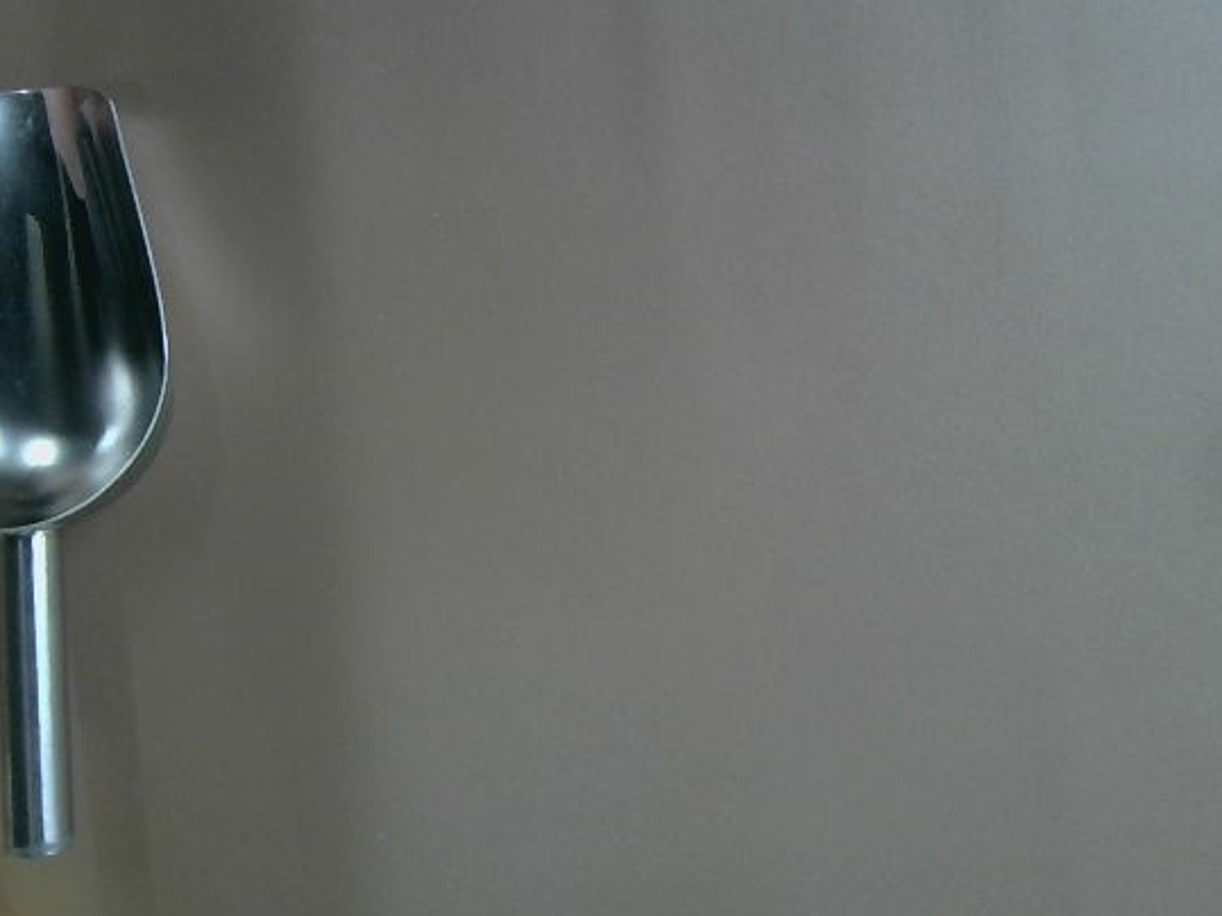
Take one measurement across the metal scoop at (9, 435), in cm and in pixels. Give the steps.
Actual size: about 23.4 cm
Endpoints: (9, 94), (9, 842)
Size in the image = 842 - 94 = 748 px
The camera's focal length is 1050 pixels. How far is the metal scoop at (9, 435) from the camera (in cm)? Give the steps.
Distance = focal length * actual size / size in the image = 1050 * 23.4 / 748 = 32.8 cm
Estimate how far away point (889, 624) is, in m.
0.37
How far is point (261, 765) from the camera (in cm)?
36.2
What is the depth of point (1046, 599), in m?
0.37
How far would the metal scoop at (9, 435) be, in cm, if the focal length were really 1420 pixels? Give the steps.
Distance = focal length * actual size / size in the image = 1420 * 23.4 / 748 = 44.4 cm
